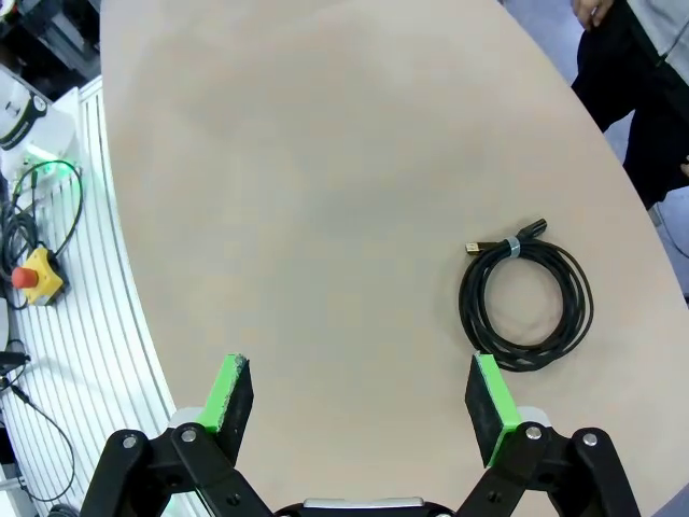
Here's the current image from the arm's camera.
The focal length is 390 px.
Depth estimate for pixel (325, 392), please. Use cm.

Depth: 37.5 cm.

What's farther from the viewpoint: pixel (102, 72) or pixel (239, 274)?

Pixel (102, 72) lies farther out.

depth of pixel (595, 253)
Use cm.

I'd say 37.2 cm.

What's the camera's distance to pixel (216, 315) in cm?

It's roughly 40.0 cm from the lens.

Between pixel (509, 127) and pixel (522, 450), which is further from where the shot was taken?

It's pixel (509, 127).

